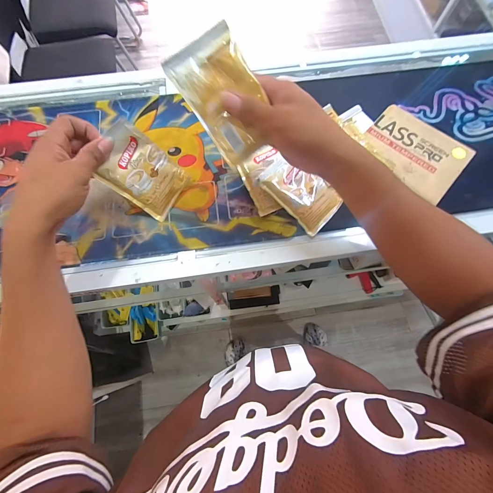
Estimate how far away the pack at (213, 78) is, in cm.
29.2
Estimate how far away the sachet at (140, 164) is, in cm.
37.5
